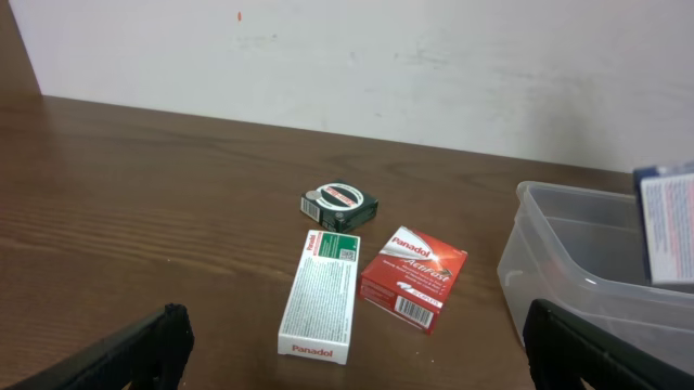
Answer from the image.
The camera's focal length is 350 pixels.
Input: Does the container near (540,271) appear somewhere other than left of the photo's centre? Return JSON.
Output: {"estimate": "yes"}
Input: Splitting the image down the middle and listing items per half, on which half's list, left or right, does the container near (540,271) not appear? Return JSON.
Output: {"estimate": "left"}
